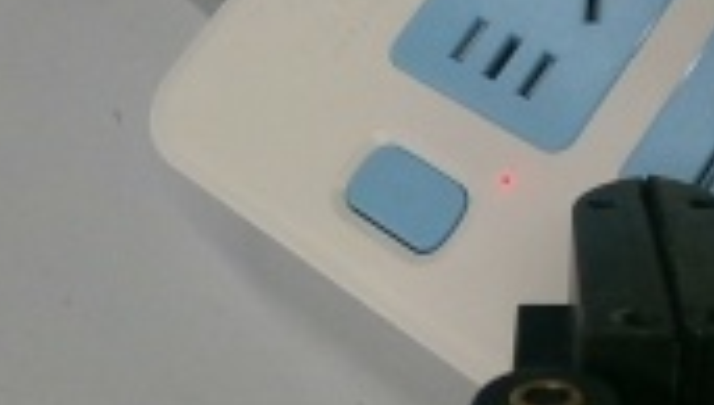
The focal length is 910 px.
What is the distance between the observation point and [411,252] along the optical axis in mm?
128

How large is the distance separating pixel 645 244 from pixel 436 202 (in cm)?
5.5

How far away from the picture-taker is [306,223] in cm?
13.6

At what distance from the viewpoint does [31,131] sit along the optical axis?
204 mm

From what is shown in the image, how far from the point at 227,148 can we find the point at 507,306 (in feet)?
0.173

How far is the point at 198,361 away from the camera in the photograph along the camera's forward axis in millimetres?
168

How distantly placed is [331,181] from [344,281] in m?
0.015

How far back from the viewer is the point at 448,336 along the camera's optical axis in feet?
0.398

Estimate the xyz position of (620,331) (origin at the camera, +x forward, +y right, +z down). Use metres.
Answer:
(0.065, 0.019, 0.010)

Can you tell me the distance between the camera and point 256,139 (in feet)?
0.475

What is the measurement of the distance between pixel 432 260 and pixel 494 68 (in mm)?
30

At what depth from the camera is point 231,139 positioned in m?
0.147

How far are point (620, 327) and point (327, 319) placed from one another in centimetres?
9.9

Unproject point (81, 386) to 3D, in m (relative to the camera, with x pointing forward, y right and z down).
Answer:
(0.177, -0.048, 0.033)

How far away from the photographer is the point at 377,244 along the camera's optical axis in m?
0.130

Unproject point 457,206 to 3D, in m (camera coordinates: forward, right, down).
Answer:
(0.126, 0.014, 0.001)

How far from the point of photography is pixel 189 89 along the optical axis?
15.4 cm

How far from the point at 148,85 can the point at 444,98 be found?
8.3 cm
